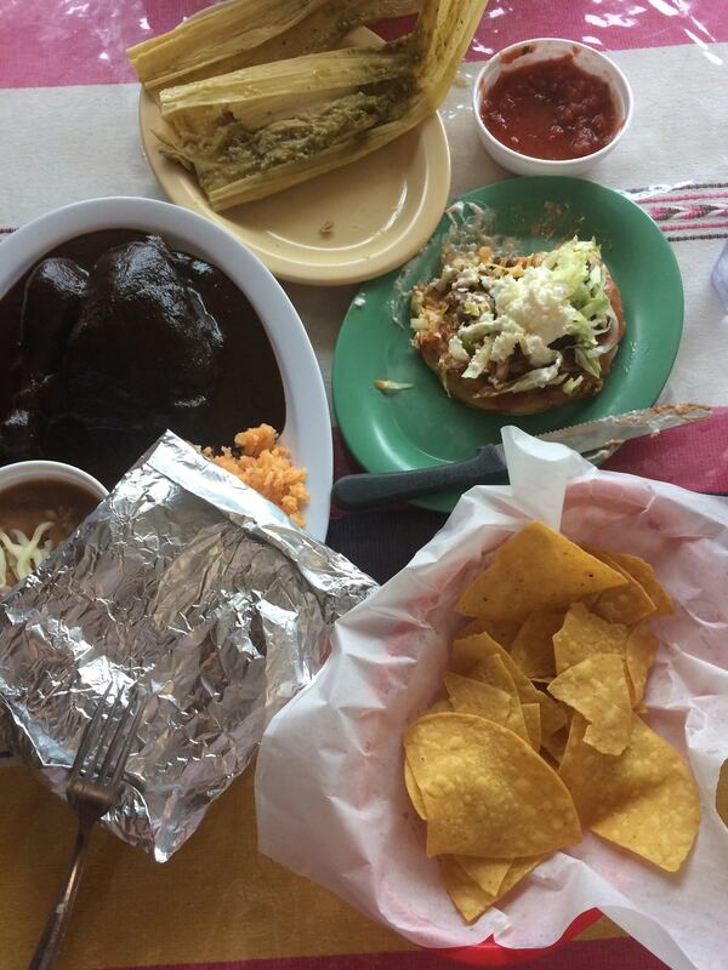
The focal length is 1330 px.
far object the tortilla chip located at (487, 789) vs the small white bowl located at (533, 57):
small white bowl
depth to the green plate located at (468, 427) (mm):
771
distance from camera to the butter knife (mm):
730
